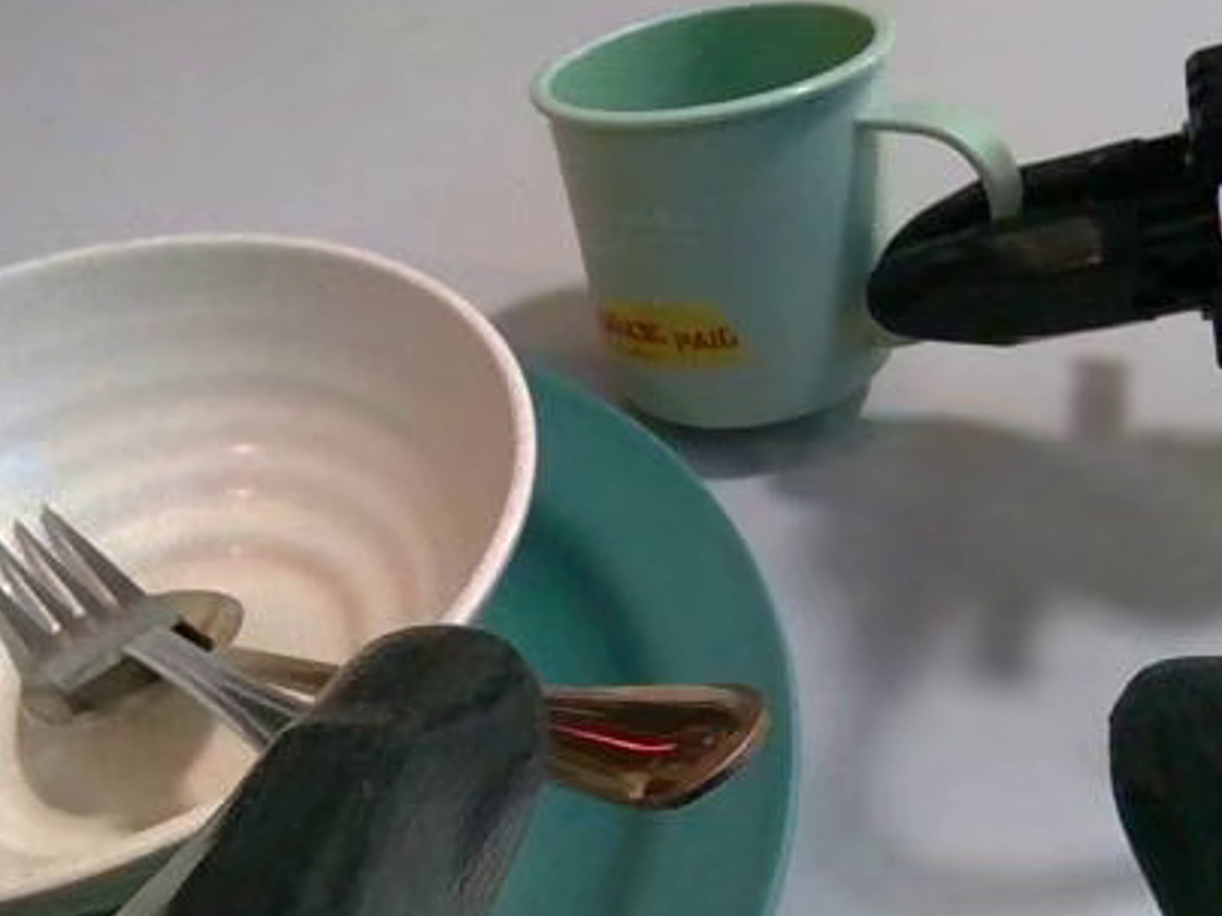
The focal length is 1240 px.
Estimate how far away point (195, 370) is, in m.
0.253
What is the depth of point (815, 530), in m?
0.269
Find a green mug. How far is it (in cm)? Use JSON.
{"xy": [718, 131], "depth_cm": 24.5}
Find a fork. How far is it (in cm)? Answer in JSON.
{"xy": [74, 618], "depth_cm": 23.2}
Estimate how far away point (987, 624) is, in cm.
24.9
